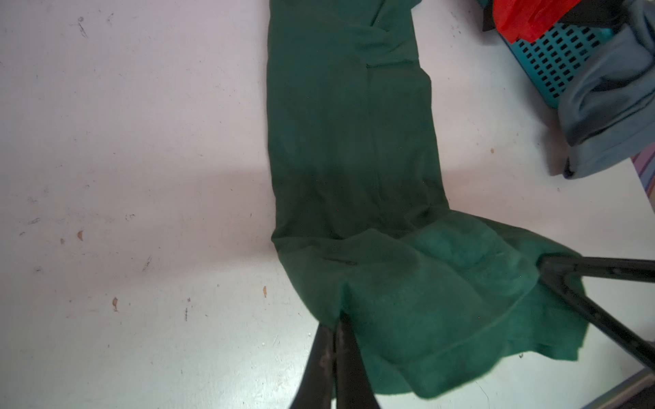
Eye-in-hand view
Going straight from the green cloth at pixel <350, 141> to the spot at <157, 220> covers 0.214m.
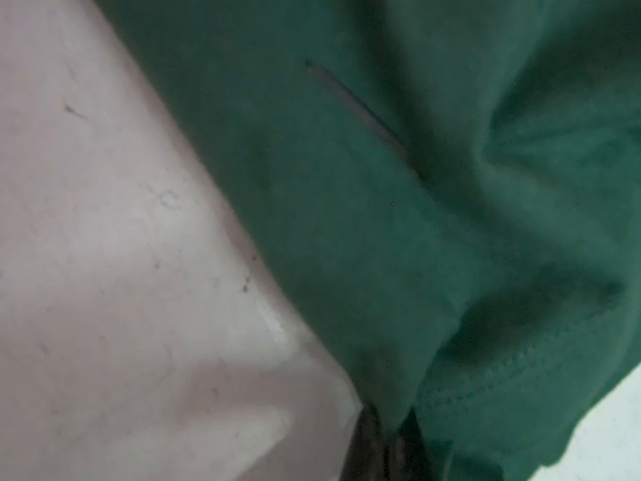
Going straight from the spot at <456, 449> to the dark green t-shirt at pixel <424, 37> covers 0.091m.
